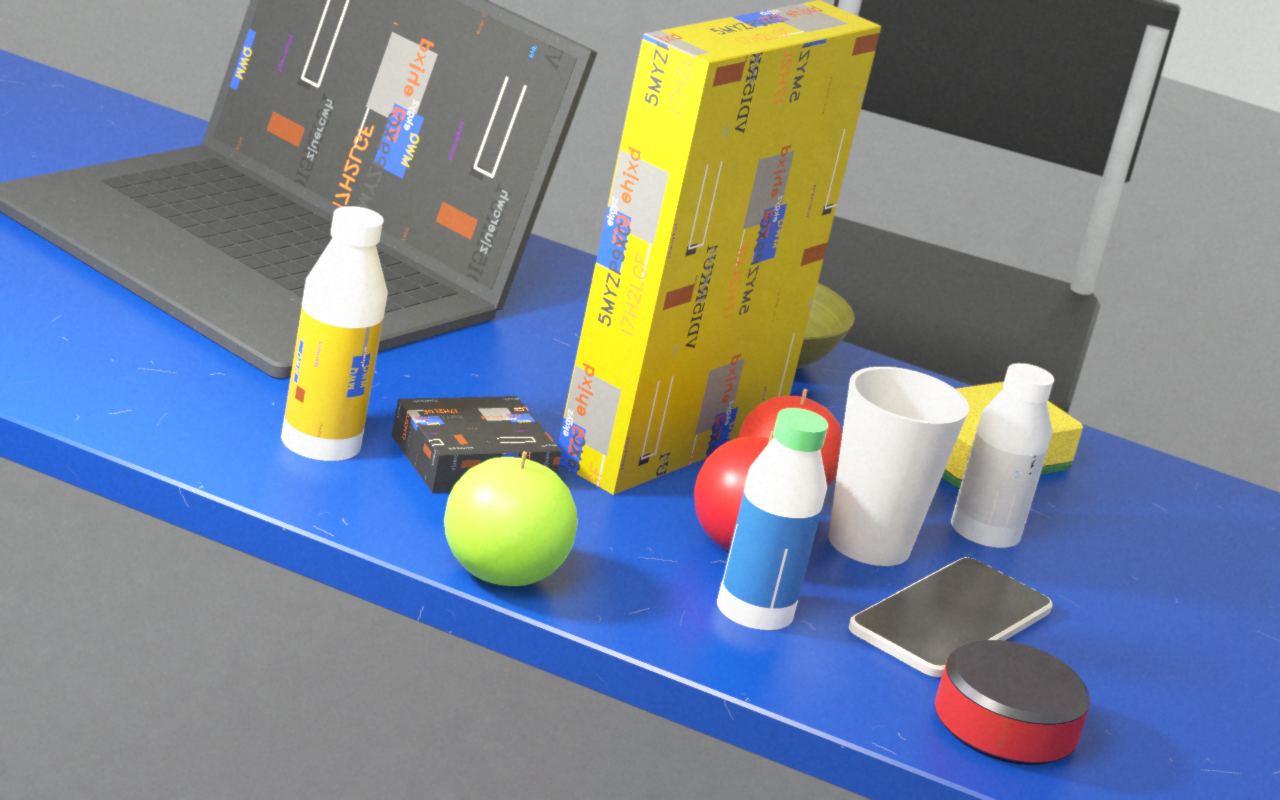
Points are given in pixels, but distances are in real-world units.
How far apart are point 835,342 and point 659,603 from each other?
37.4cm

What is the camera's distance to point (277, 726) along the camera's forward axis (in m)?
3.011

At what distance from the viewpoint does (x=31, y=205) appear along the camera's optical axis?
190.3 cm

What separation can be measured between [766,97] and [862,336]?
5.027 ft

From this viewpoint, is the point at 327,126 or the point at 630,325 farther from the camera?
the point at 327,126

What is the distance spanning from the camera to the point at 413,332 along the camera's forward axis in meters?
1.845

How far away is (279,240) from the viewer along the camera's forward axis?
1932 mm

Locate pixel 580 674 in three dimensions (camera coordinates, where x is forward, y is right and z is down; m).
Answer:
(1.546, -0.034, 0.159)

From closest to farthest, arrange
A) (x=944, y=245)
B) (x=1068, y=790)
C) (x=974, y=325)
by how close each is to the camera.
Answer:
1. (x=1068, y=790)
2. (x=974, y=325)
3. (x=944, y=245)

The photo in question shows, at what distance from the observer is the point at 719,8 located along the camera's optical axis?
5850mm

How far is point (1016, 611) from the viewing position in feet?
5.437

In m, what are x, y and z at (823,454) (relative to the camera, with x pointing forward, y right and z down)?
(1.717, 0.118, 0.035)

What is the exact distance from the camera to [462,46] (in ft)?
6.325

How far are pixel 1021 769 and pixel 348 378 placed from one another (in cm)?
47.6

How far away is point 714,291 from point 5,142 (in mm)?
637

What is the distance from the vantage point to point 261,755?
2.954 m

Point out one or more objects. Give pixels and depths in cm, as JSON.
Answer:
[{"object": "bottle", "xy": [1006, 460], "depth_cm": 172.2}]

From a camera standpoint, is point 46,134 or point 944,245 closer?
point 46,134
